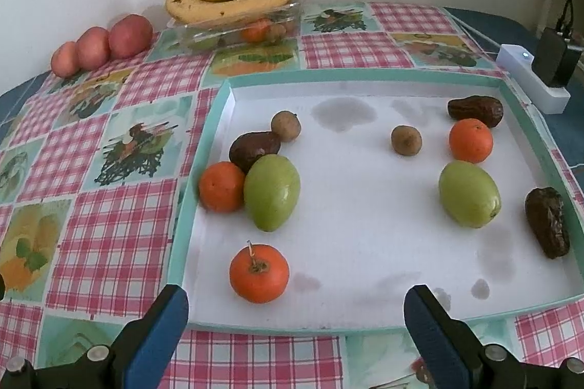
the green mango at (x=274, y=182) actual length - 2 inches
larger camera distance the wrinkled dark fruit at (x=544, y=202) or the orange at (x=470, y=140) - the orange
